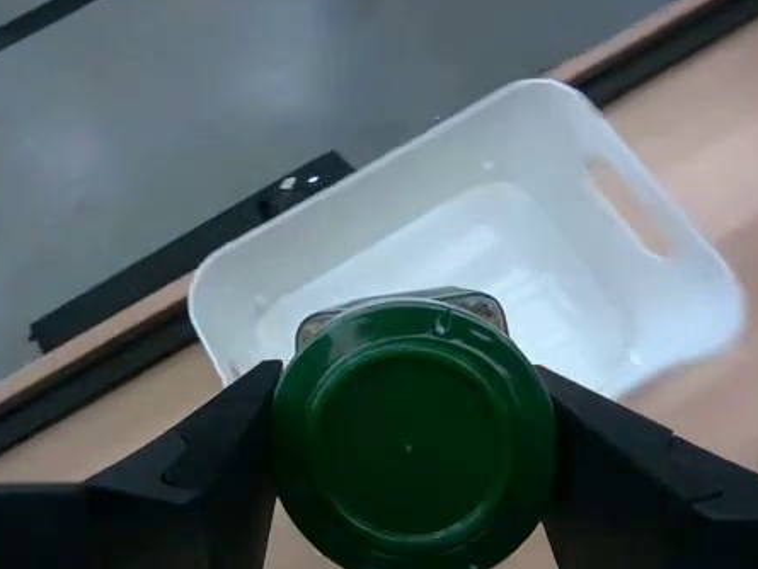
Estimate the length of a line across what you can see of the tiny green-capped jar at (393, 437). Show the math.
True size ≈ 4.3 cm
Edge pixels: (271, 437), (556, 437)
Size in the image = 556 - 271 = 285 px
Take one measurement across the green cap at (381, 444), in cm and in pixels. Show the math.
True size ≈ 4.4 cm
Edge pixels: (272, 457), (556, 424)
Size in the image = √((556 - 272)² + (457 - 424)²) = 286 px
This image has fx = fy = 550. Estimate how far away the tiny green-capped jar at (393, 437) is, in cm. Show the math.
Depth = focal length × true size / size in the image = 550 × 4.3 / 285 = 8.3 cm
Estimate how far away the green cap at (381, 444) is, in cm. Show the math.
Depth = focal length × true size / size in the image = 550 × 4.4 / 286 = 8.5 cm
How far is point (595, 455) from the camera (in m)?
0.075
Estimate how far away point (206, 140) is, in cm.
130.0
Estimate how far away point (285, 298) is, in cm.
30.0
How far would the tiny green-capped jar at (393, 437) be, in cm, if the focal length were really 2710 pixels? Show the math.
Depth = focal length × true size / size in the image = 2710 × 4.3 / 285 = 40.9 cm
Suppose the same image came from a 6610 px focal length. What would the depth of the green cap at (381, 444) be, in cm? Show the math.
Depth = focal length × true size / size in the image = 6610 × 4.4 / 286 = 101.7 cm
